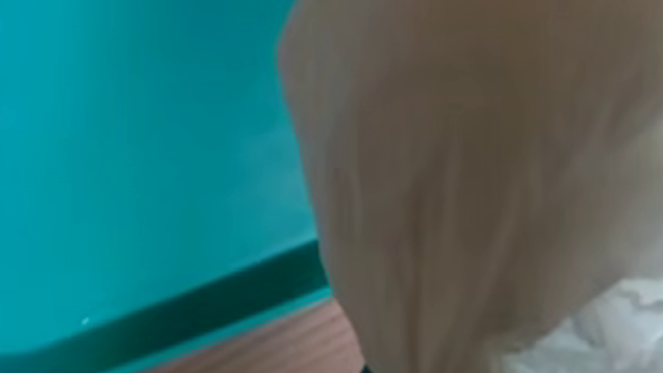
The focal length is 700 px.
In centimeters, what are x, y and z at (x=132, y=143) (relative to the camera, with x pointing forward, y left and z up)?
(24.4, 6.5, 1.5)

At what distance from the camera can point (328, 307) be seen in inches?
11.44

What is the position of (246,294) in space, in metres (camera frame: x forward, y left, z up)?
(0.274, 0.030, -0.039)

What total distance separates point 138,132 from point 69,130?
0.070 feet

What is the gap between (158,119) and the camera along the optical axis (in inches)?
9.45

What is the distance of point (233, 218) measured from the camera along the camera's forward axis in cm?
26.3

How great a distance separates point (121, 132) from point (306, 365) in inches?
5.01

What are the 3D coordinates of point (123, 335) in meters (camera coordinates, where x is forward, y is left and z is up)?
(0.283, 0.076, -0.055)

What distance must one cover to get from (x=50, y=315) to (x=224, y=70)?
0.12 m

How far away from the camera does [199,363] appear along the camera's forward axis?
30.2 centimetres

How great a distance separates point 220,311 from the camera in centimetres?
27.5

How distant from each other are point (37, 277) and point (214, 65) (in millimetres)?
106

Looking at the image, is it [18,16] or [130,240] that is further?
[130,240]

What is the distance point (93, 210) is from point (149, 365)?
0.207 feet

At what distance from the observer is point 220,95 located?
0.774 feet

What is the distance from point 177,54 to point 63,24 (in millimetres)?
34

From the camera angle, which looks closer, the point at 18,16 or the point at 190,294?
the point at 18,16

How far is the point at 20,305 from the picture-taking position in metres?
0.28

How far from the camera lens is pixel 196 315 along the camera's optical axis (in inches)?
10.90

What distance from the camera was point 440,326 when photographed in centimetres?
7.0
